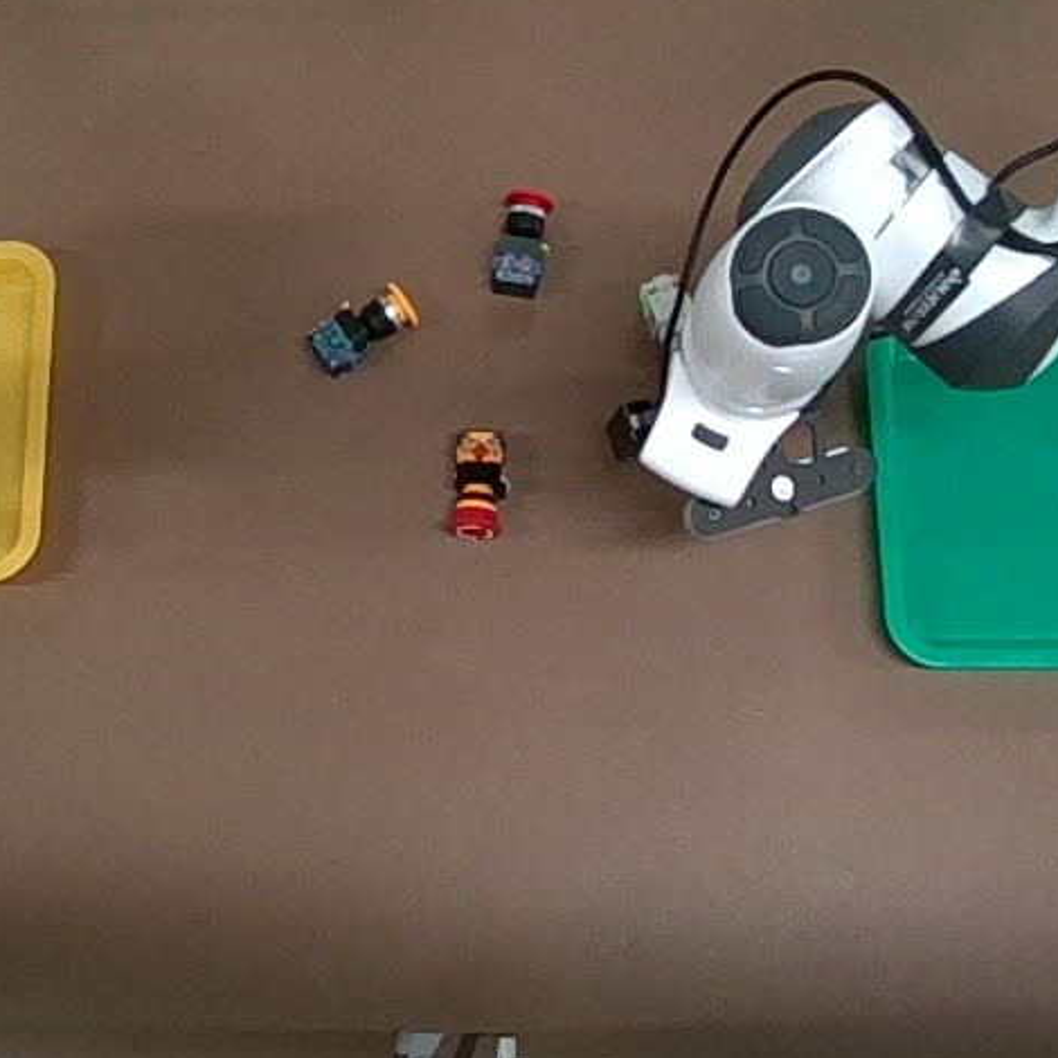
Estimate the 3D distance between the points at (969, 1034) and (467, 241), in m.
0.663
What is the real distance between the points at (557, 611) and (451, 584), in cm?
7.9
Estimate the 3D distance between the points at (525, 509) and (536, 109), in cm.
33.5
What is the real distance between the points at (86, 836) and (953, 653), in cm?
61.4
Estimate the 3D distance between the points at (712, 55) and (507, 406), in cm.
34.8
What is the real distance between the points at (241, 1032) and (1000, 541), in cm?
62.9
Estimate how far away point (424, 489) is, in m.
1.086
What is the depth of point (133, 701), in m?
1.036
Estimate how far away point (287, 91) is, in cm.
119.5
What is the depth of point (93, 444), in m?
1.099
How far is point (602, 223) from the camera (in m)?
1.156
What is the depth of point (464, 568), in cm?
106.8
